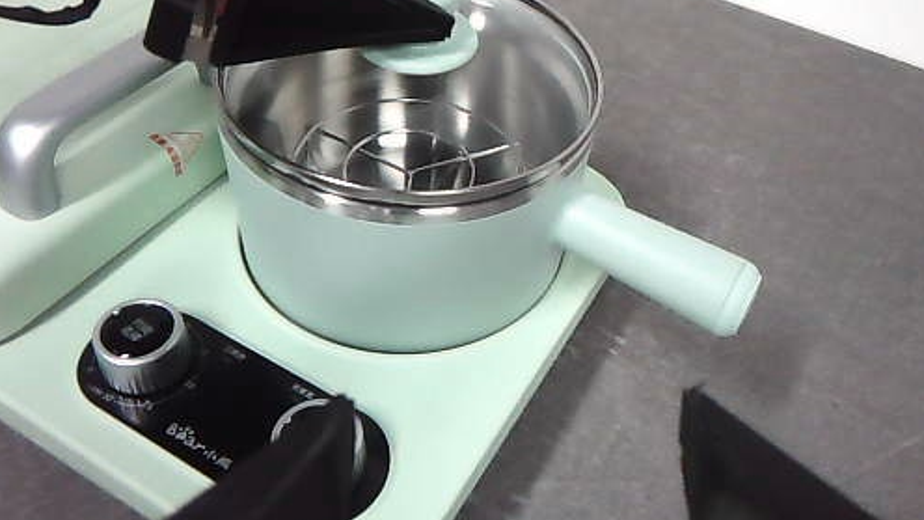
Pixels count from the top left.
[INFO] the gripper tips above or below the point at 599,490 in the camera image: above
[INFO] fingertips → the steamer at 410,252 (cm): 19.1
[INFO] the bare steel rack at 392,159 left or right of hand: left
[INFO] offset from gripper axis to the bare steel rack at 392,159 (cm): 5.8 to the left; 4.3 down
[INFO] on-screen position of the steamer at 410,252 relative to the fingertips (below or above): above
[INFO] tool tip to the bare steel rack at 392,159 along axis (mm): 269
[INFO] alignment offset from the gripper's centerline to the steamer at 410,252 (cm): 3.9 to the left; 5.1 down
